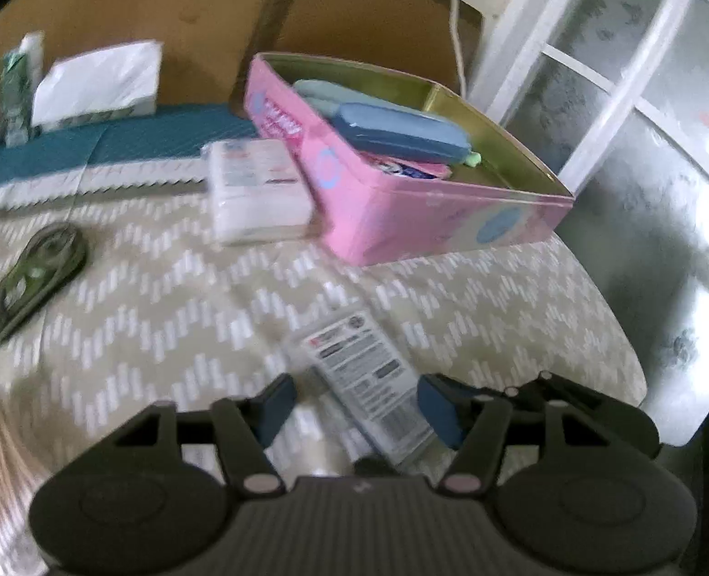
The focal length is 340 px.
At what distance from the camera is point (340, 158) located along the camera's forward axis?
195 mm

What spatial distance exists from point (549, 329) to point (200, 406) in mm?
260

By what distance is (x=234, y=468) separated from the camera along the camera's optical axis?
0.06 meters

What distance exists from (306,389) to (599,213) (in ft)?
1.61

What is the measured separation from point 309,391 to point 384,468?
0.167 feet

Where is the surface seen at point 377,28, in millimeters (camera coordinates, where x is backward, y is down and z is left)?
(-380, -370, -29)

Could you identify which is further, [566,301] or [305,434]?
[566,301]

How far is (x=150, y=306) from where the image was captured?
0.15 meters

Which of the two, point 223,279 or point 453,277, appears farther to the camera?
point 453,277

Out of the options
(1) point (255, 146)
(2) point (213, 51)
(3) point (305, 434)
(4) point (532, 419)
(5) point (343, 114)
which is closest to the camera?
(4) point (532, 419)

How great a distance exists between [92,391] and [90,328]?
3.5 cm

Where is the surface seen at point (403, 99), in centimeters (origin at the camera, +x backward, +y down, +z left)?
(-46.1, -29.0, -7.3)

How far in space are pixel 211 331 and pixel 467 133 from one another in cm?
44.2

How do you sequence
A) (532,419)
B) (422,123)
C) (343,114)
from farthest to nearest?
(422,123)
(343,114)
(532,419)

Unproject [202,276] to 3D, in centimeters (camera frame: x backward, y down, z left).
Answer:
(-17.6, -0.7, 8.5)

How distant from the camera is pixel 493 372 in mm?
200

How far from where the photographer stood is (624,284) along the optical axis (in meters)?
0.38

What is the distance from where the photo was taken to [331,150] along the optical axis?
0.661ft

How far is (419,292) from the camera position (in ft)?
0.73

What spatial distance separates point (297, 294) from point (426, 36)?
0.47 meters

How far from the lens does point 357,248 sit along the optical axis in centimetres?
21.2

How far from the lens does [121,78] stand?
0.24 meters

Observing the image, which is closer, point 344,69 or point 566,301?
point 566,301
